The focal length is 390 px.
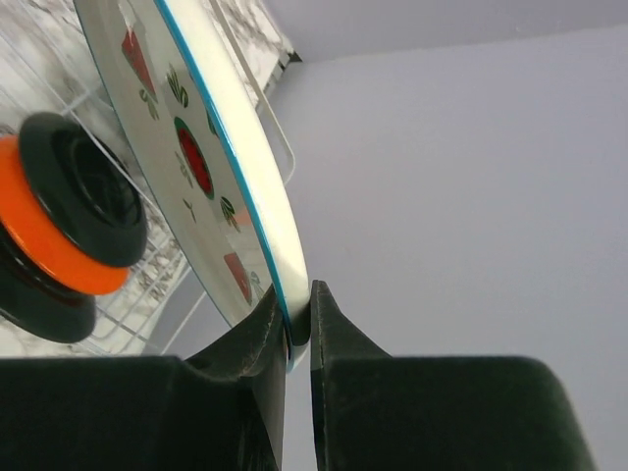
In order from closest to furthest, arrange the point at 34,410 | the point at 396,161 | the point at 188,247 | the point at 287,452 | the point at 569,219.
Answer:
the point at 34,410, the point at 287,452, the point at 188,247, the point at 569,219, the point at 396,161

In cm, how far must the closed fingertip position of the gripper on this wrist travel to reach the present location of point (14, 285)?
22.9

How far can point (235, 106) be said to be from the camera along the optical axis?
0.104m

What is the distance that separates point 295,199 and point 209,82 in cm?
43.6

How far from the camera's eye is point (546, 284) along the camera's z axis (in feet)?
1.128

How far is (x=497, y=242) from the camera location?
0.380 m

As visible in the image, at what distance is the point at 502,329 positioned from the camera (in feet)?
1.135

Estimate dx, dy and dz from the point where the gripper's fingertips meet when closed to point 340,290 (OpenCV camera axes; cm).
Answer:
(3.4, 4.1, 29.2)

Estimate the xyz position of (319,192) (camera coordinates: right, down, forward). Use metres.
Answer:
(0.004, -0.060, 0.519)

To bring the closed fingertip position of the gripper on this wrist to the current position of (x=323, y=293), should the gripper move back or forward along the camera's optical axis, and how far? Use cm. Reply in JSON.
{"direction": "back", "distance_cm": 2.3}

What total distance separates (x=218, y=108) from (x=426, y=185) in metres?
0.377

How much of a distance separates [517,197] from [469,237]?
0.205 ft

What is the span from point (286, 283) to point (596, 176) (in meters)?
0.375

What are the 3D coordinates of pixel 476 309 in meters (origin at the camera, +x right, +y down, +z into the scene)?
(0.151, 0.068, 0.363)

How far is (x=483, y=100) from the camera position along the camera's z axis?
0.456 m

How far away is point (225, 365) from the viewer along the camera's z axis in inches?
2.87

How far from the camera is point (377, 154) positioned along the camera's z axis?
0.500 m

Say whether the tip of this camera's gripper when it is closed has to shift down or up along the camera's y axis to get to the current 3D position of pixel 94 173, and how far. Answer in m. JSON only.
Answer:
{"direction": "up", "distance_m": 0.077}

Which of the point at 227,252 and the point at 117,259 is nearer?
the point at 227,252

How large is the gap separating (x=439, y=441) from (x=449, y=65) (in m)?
0.556

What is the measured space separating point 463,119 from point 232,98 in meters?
0.420

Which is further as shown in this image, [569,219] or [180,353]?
[180,353]

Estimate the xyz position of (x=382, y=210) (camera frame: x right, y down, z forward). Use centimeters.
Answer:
(7.8, -3.2, 46.0)

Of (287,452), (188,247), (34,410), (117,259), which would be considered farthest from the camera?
(117,259)

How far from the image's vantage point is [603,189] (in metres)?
0.353

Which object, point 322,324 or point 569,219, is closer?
point 322,324

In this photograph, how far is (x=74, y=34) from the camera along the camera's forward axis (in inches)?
14.58
